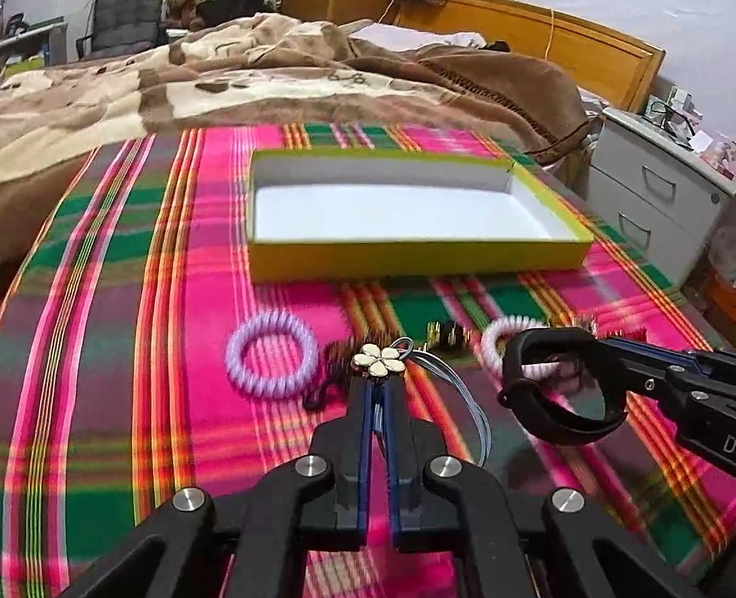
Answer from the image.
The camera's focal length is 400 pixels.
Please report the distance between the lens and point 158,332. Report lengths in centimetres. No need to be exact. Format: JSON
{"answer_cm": 21}

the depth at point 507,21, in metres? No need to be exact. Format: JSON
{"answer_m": 1.29}

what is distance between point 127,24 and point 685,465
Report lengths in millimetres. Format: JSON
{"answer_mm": 2781}

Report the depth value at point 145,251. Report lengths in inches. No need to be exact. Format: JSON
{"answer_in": 10}

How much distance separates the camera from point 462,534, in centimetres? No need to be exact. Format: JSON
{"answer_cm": 6}

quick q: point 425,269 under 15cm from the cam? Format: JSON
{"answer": false}

